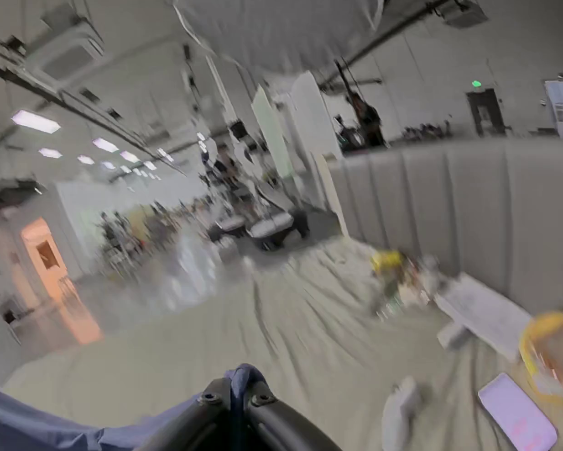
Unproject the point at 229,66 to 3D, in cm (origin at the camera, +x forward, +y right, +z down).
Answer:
(547.7, -106.5, -384.4)

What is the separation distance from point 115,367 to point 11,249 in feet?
25.256

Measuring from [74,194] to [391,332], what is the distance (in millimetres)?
7799

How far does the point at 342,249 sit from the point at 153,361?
0.826 meters

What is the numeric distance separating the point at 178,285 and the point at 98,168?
17.959 feet

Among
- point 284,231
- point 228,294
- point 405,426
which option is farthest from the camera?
point 284,231

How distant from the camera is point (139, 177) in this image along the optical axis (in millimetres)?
6433

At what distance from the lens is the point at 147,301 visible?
9.127ft

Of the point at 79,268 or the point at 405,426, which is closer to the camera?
the point at 405,426

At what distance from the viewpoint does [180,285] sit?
116.73 inches

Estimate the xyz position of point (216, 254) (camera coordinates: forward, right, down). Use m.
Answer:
(3.422, -0.873, 0.382)

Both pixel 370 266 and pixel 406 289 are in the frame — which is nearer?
pixel 406 289

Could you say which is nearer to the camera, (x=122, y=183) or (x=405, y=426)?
(x=405, y=426)

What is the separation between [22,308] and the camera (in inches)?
167.92

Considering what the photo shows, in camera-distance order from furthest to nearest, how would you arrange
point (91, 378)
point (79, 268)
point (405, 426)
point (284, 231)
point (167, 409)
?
point (79, 268), point (284, 231), point (91, 378), point (167, 409), point (405, 426)

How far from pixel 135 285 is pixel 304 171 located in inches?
129.81

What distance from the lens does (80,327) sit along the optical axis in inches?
101.37

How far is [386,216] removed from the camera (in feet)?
2.774

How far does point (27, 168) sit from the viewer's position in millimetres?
4819

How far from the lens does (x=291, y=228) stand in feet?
9.623

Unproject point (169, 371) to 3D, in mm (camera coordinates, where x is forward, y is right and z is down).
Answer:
(587, -303, 400)

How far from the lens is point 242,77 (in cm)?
560.3

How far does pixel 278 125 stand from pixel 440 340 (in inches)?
153.40
